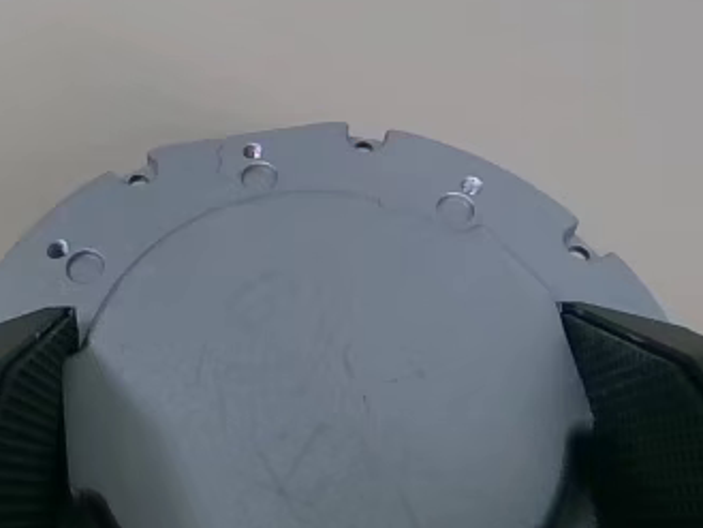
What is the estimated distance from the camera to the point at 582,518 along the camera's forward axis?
9.2cm

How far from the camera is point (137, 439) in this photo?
0.086m

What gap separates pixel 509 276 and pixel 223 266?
3.4cm

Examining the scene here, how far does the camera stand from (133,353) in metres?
0.091

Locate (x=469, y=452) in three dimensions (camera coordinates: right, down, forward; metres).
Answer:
(0.012, 0.019, 0.090)

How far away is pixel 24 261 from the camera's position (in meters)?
0.100

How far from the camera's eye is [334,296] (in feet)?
0.320

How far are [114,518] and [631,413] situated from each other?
2.01 inches

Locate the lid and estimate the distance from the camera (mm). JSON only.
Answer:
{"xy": [323, 437], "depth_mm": 89}

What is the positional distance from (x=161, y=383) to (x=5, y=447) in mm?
23

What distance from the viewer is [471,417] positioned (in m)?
0.092

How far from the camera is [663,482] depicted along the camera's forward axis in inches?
3.17

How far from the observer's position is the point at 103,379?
89 millimetres

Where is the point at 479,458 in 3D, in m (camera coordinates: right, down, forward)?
(0.013, 0.020, 0.090)

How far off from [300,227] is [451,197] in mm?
22
